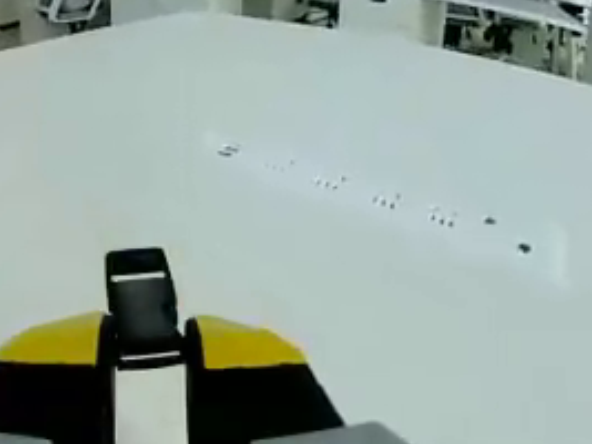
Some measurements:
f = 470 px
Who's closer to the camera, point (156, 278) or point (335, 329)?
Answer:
point (156, 278)
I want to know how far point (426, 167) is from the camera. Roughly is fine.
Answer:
about 37cm
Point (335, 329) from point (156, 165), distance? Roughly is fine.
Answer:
about 19cm
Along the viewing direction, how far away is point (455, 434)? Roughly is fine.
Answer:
about 17cm
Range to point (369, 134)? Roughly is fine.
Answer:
about 41cm
